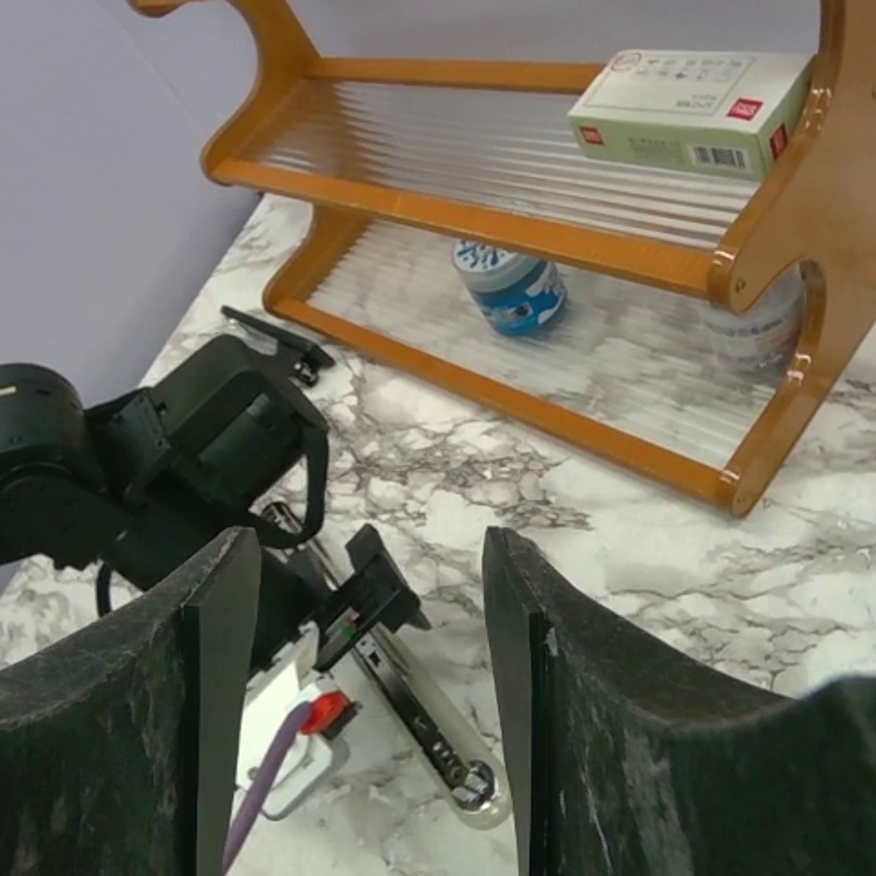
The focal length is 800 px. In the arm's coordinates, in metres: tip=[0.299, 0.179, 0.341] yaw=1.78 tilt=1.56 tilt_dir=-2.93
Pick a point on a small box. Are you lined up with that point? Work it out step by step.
Small box: at (679, 110)
Where the gripper would land, going straight down: (709, 867)
Gap right in the picture ≈ 0.094 m (measured parallel to the ground, though from here the point appears left of the landing spot)
Gap up in the picture ≈ 0.290 m
Picture right, in the arm's axes = (cos(yaw), sin(yaw)) = (cos(1.78), sin(1.78)) = (-0.208, 0.978)
Picture up, in the arm's axes = (-sin(yaw), cos(yaw)) = (-0.978, -0.208)
Move = gap right * picture right + gap up * picture up = 0.094 * (-0.208, 0.978) + 0.290 * (-0.978, -0.208) = (-0.303, 0.032) m
Goal = tip + move = (0.299, 0.179) + (-0.303, 0.032) = (-0.004, 0.211) m
Length of the move = sqrt((-0.303)^2 + 0.032^2) = 0.305 m
Lined up (within 0.02 m)? 0.305 >= 0.02, so no
